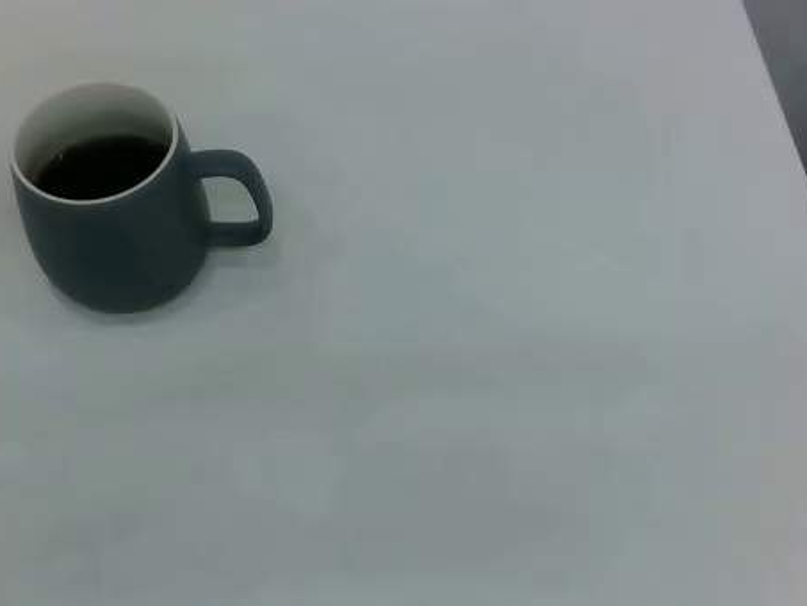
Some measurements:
I'm about to grab the grey cup at (129, 250). How wide is it?
A. 9.9 cm B. 42.4 cm C. 20.5 cm D. 4.8 cm

A

